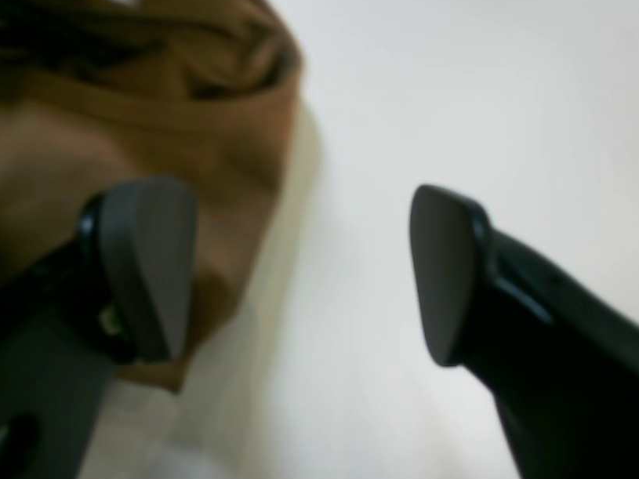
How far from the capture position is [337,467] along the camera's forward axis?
175mm

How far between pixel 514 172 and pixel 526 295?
6.03 inches

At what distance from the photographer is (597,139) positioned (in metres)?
0.21

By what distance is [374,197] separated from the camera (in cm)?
19.0

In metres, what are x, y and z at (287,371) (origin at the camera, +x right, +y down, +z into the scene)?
(-0.013, 0.054, 0.175)

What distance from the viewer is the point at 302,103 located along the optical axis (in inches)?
7.34

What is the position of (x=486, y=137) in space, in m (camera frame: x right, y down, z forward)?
(0.077, -0.047, 0.204)

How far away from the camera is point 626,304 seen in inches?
8.25

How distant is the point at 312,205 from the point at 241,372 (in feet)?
0.24

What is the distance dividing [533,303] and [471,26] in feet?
0.60

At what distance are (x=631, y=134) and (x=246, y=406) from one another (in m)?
0.22

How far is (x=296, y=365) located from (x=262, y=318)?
0.02 m

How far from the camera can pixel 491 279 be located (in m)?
0.07

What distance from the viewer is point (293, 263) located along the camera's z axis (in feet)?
0.59

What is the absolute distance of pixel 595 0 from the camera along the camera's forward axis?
0.723 feet

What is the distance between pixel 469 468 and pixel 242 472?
9.6 centimetres

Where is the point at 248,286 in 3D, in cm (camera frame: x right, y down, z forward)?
(-2.9, 1.9, 17.4)

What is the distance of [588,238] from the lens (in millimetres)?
209
